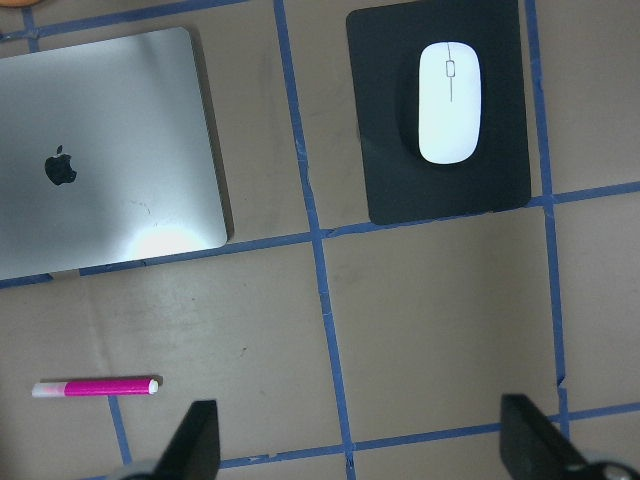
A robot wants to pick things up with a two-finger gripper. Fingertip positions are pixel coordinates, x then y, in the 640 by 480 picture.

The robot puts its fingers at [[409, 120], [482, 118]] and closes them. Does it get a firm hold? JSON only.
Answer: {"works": true}

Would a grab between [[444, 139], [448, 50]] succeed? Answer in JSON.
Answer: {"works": false, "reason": "too_narrow"}

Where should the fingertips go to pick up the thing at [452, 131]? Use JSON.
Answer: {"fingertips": [[405, 105], [486, 103]]}

